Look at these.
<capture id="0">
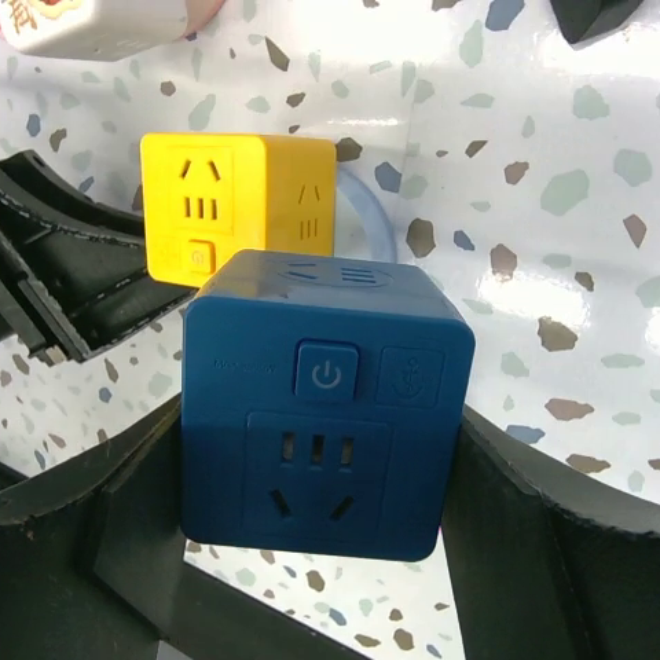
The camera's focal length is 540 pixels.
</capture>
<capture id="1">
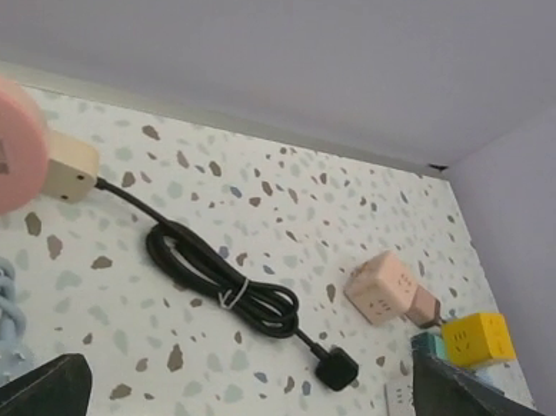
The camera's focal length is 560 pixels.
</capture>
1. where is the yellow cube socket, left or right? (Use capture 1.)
right
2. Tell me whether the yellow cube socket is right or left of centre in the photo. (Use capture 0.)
left
